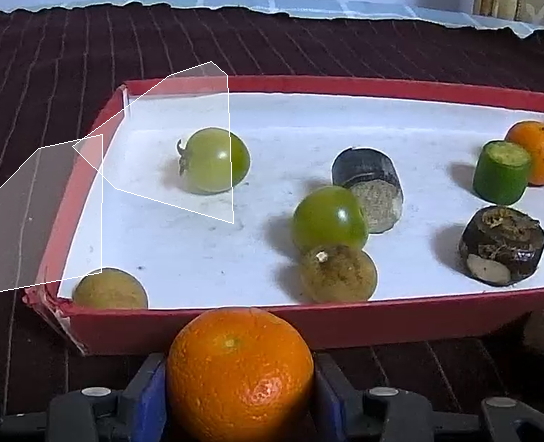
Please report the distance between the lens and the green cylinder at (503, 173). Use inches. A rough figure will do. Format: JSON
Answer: {"result_in": 11}
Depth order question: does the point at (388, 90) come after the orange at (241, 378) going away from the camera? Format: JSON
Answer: {"result": true}
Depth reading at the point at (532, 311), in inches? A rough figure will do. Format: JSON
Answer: {"result_in": 8}
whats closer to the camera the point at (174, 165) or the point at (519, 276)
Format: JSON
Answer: {"result": "point at (519, 276)"}
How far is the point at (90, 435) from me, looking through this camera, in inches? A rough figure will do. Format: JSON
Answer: {"result_in": 3}
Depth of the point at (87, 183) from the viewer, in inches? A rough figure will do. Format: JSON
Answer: {"result_in": 10}
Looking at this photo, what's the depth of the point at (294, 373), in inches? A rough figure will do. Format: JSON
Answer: {"result_in": 5}
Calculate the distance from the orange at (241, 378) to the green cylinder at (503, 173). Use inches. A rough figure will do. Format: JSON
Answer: {"result_in": 9}
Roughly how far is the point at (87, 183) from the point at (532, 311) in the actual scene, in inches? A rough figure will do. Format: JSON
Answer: {"result_in": 8}
